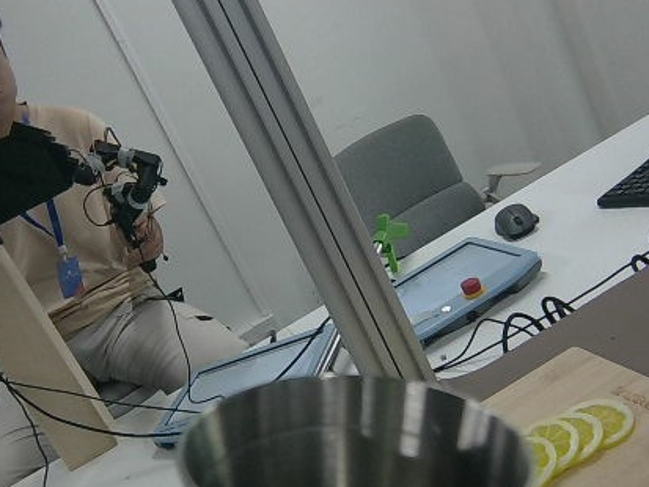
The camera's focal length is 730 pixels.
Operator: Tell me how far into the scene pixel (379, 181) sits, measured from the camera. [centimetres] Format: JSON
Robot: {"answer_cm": 214.0}
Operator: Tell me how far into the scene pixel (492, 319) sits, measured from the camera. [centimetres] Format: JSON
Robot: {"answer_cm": 104.3}
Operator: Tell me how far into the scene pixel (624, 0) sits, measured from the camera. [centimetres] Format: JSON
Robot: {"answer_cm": 234.0}
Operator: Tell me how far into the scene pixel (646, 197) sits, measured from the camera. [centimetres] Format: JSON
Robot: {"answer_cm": 118.4}
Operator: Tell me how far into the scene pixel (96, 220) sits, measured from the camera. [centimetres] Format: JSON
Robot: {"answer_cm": 165.5}
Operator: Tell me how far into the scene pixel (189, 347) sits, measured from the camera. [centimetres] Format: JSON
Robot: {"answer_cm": 145.3}
